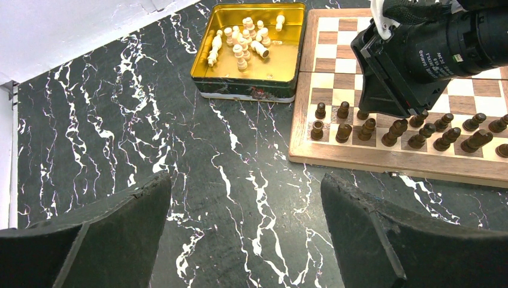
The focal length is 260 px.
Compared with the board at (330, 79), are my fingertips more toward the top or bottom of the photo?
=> Bottom.
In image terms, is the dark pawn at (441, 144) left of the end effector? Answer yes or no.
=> No.
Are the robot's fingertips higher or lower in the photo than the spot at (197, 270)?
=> Higher.
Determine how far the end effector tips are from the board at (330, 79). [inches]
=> 11.9 inches.
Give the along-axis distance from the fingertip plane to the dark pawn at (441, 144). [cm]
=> 12.3 centimetres.
